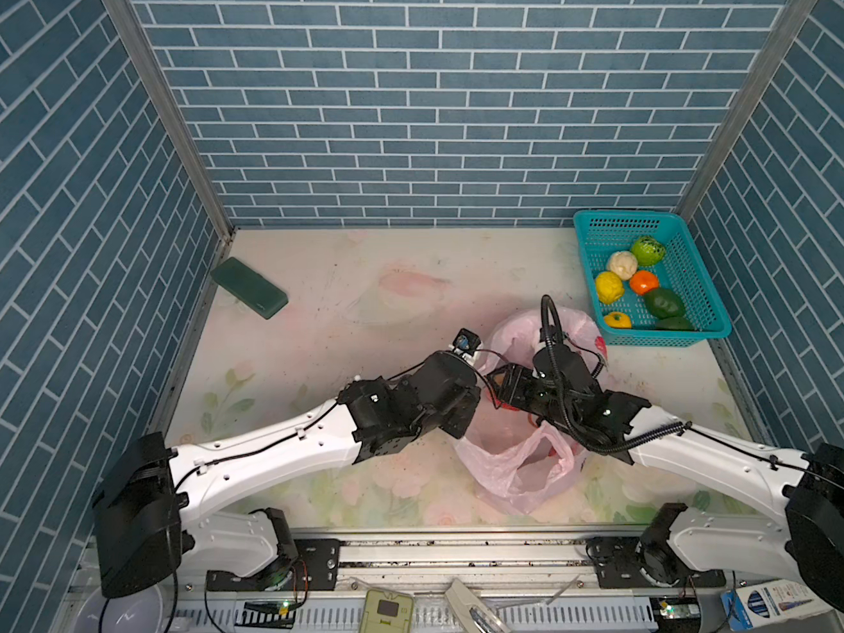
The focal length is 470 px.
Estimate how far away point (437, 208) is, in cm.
123.6
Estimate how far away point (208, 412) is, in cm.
92.3
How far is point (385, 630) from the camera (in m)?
0.69
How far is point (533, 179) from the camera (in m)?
1.16
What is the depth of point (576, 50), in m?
0.92
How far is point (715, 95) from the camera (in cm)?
99.6
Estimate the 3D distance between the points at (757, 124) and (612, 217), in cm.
33.8
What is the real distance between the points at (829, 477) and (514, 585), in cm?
48.2
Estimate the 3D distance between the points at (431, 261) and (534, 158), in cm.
34.7
